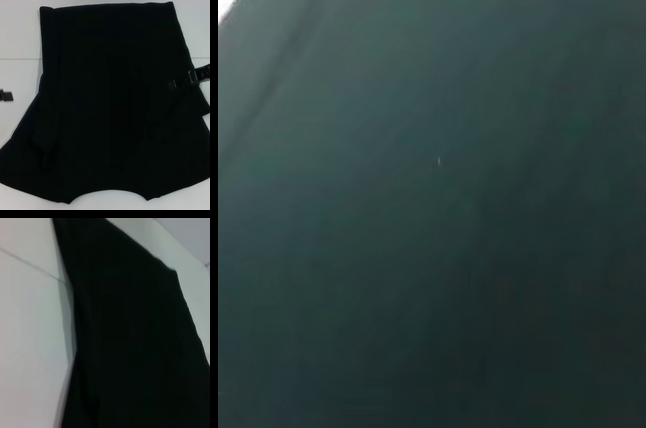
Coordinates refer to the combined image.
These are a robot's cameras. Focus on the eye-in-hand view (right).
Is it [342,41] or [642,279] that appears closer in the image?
[642,279]

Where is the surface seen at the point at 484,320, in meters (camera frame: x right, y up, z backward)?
(0.021, -0.043, -0.363)

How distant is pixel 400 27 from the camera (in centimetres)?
48.2

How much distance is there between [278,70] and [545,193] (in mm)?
184

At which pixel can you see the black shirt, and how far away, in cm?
(548,262), 36.8 cm

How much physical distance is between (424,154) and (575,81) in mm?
76

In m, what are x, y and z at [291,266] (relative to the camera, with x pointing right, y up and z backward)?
(-0.064, -0.024, -0.416)

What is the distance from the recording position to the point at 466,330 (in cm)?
36.3

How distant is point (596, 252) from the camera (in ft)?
1.190

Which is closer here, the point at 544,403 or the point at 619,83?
the point at 544,403

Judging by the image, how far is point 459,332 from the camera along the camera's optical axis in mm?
364

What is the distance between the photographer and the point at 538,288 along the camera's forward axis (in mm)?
363

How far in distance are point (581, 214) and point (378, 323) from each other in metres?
0.096

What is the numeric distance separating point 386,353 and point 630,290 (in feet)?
0.332

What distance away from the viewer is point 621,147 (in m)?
0.387

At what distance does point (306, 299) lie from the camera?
40.2 cm

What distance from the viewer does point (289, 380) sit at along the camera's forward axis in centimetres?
38.0

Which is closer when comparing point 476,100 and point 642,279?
point 642,279
